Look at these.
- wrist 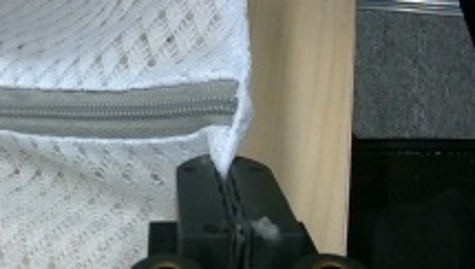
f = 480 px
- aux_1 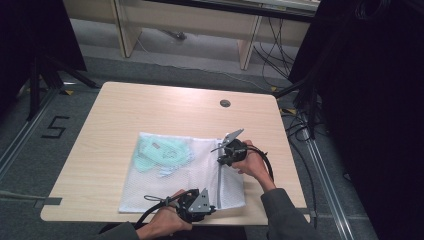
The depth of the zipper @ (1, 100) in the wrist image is 0.143 m.
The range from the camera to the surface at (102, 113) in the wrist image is 0.134 m.
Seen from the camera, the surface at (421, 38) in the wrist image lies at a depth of 0.959 m.
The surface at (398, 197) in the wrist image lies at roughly 0.268 m from the camera.
